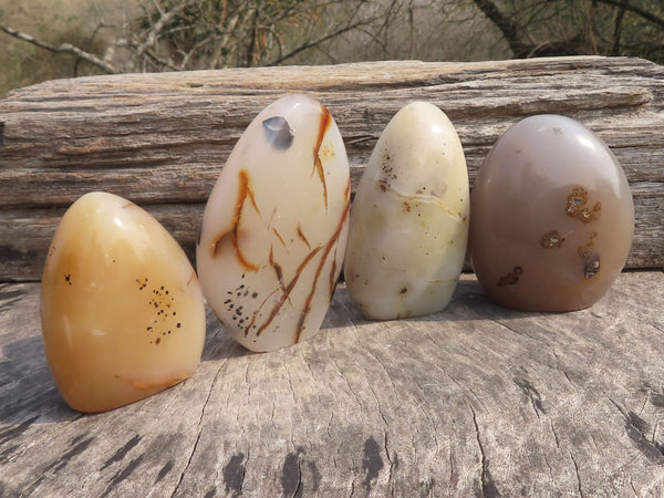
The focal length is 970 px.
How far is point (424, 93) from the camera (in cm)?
52.8
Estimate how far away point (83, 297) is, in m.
0.363
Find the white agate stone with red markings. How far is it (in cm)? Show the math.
Location: (278, 226)
Edge pixels: (253, 350), (302, 95)
Size in the image = √((302 − 253)² + (350 − 95)²) = 260 px
Physical size ≈ 10.8 cm
Depth = focal length × physical size ÷ size in the image = 970 × 10.8 ÷ 260 = 40.3 cm
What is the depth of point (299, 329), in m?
0.427
